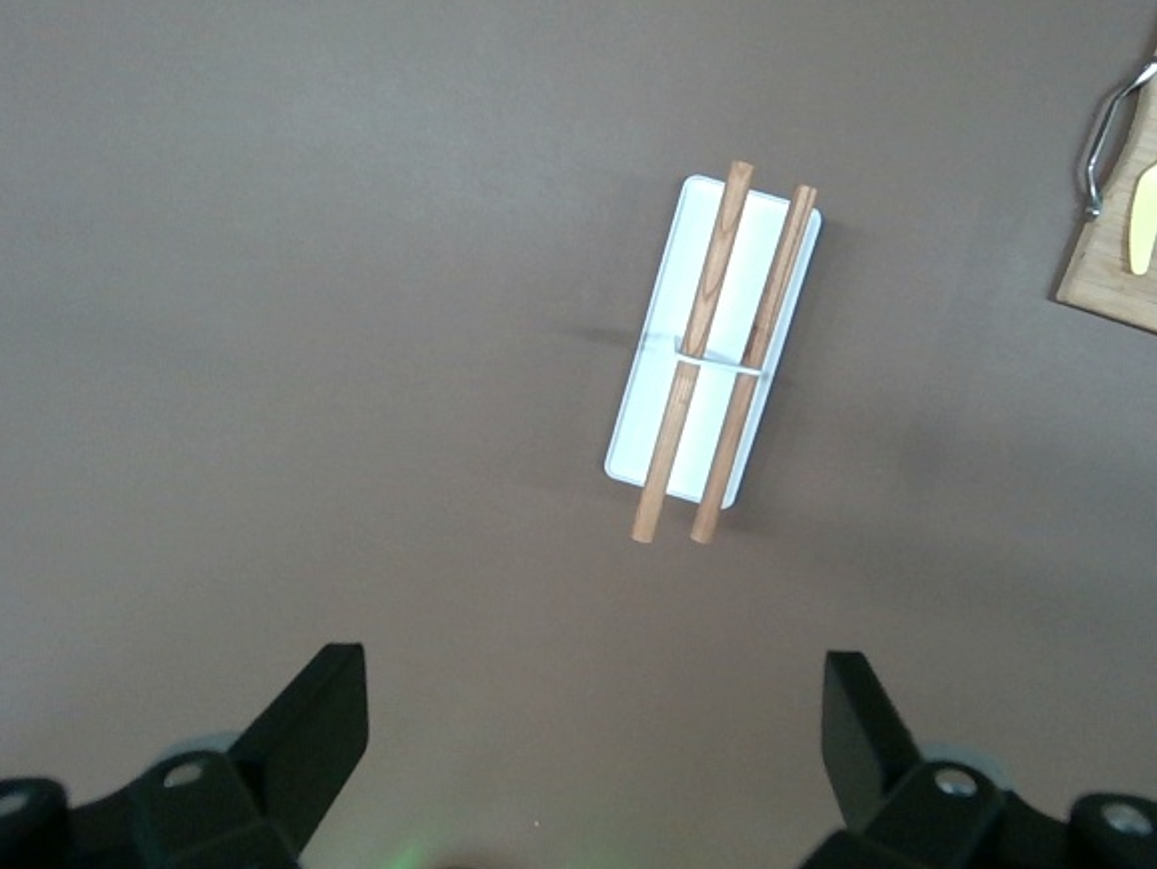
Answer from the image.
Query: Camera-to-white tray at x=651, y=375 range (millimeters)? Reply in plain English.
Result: Seen from the camera, the white tray at x=651, y=375 lies at a depth of 593mm.
